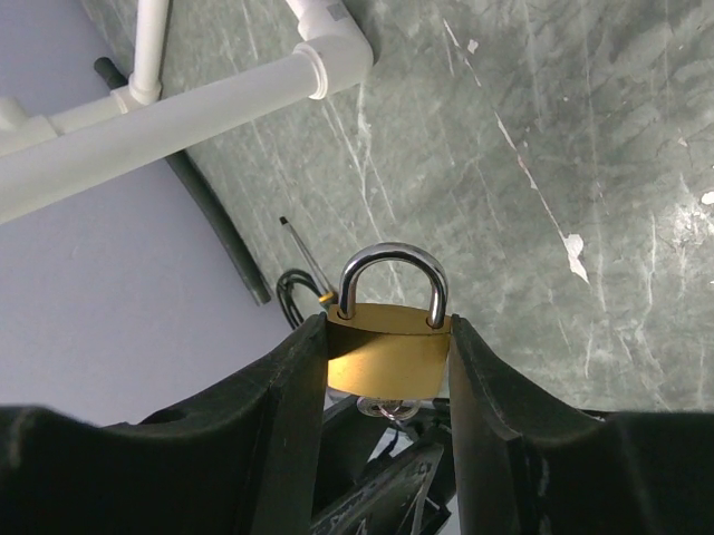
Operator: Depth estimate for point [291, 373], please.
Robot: 0.097 metres
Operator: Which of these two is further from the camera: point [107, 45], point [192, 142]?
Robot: point [107, 45]
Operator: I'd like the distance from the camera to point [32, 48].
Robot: 0.667 metres
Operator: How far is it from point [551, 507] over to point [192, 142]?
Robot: 0.255 metres
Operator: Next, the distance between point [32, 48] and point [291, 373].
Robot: 0.763 metres
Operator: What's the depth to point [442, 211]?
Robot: 0.345 metres
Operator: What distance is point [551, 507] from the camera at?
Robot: 0.046 metres
